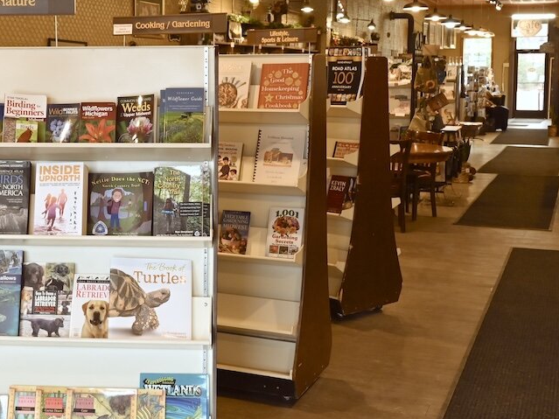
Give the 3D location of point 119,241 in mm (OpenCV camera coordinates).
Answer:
(-581, 119, 3194)

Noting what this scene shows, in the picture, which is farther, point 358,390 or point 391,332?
point 391,332

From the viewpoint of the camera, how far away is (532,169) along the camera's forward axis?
55.7 feet

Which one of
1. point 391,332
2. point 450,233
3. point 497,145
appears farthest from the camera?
point 497,145

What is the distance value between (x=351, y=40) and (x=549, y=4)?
16.1 m

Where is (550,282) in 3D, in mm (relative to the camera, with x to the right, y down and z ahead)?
(2185, 588, 7890)

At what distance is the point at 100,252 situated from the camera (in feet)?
10.9

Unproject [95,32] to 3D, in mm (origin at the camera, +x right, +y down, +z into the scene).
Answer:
(-2033, -1966, 9625)

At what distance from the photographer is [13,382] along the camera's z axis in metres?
3.37

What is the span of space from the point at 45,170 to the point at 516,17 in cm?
2956

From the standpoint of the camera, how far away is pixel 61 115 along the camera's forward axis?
3.28 metres

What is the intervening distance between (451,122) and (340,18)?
415cm

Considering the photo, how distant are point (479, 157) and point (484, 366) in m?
14.1

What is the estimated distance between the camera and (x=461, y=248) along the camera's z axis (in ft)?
30.6

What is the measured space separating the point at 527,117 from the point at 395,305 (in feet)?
90.8

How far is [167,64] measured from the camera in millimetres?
3393

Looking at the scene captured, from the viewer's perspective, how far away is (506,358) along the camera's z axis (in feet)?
19.2

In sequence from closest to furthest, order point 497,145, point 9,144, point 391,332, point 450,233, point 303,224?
point 9,144, point 303,224, point 391,332, point 450,233, point 497,145

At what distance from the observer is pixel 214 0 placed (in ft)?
41.5

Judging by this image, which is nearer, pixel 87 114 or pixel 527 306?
pixel 87 114

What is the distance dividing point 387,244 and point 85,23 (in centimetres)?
455

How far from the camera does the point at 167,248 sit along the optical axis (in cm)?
331

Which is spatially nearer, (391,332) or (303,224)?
(303,224)
